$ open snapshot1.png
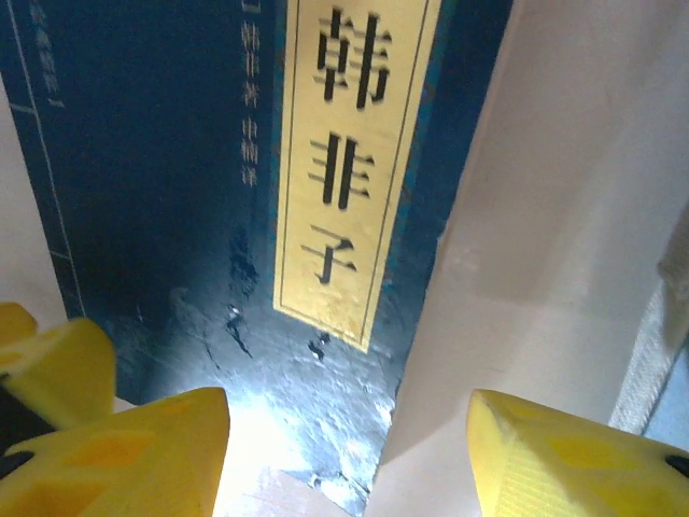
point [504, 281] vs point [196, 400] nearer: point [196, 400]
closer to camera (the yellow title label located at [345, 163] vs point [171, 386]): the yellow title label located at [345, 163]
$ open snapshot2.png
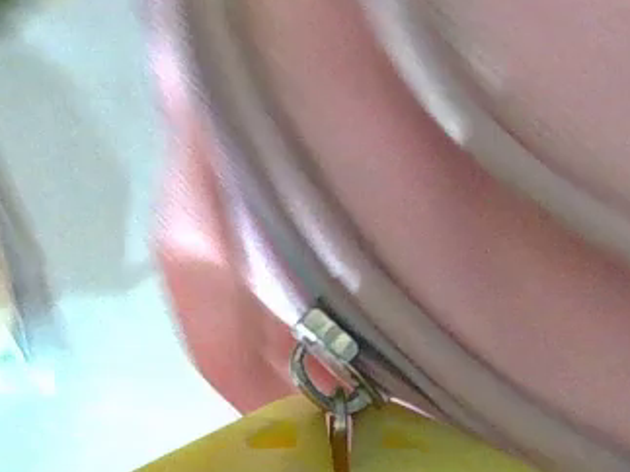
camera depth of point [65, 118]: 21.8 centimetres
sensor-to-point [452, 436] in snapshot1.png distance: 14.0 centimetres
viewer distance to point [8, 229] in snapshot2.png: 22.8 centimetres
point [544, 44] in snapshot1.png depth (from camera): 8.2 centimetres
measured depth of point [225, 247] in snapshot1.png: 11.5 centimetres
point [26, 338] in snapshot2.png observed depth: 23.3 centimetres
